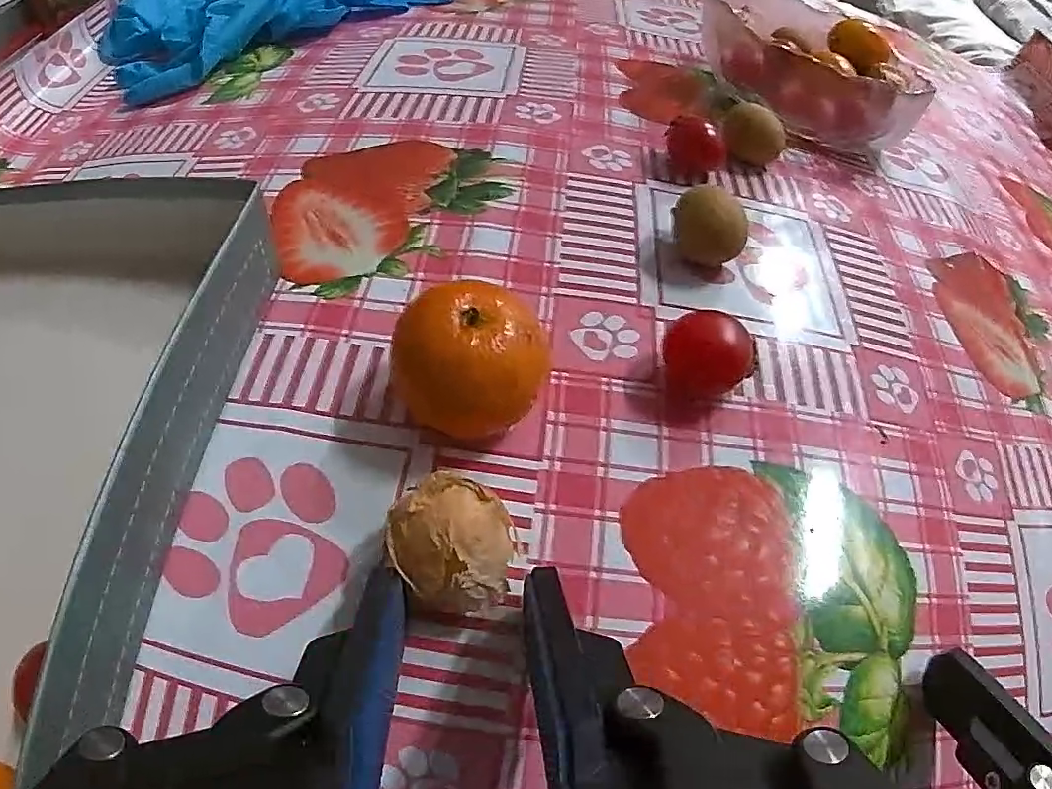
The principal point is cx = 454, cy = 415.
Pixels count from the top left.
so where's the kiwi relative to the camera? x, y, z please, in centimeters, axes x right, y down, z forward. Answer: (7.5, -6.3, 16.9)
